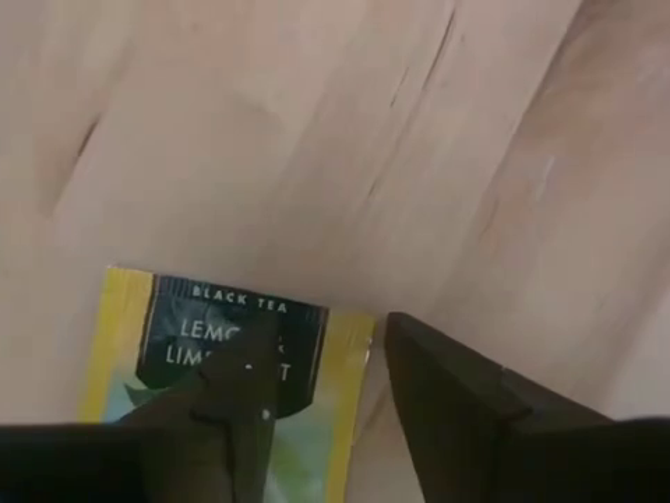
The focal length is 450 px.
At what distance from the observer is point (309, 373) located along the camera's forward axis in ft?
0.354

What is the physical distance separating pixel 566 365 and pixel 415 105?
7.4 centimetres

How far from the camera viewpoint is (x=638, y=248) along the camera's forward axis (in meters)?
0.117

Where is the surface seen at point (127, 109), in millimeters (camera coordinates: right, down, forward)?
(-51, -35, 107)

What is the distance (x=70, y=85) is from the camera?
0.106m

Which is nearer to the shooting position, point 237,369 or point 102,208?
point 237,369

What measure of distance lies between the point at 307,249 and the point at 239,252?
0.055ft

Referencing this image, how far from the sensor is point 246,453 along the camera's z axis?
64 millimetres

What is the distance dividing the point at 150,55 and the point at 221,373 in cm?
8.2

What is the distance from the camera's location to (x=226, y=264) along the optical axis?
10.9 centimetres

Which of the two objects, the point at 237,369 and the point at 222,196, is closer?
the point at 237,369

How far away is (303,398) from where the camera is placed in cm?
10.8

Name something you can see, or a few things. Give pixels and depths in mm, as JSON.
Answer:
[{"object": "yellow tea packet", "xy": [166, 344], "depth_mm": 107}]

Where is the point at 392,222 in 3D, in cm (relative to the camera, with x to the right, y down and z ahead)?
(1.4, -0.7, 11.2)

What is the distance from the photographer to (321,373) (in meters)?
0.109

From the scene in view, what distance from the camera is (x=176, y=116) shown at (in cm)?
10.8

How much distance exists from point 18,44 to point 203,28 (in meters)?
0.046
